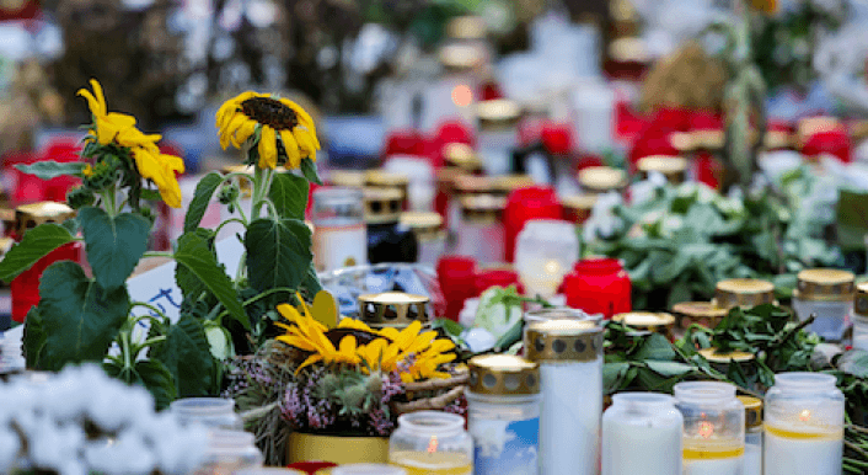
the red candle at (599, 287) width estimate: 0.07 m
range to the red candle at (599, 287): 1.82 m
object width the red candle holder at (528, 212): 0.08 m
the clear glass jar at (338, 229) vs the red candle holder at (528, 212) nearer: The clear glass jar
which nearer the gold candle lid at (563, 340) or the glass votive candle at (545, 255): The gold candle lid
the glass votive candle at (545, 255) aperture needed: 0.07 m
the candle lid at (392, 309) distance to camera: 1.57 m
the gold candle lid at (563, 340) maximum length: 0.07 m
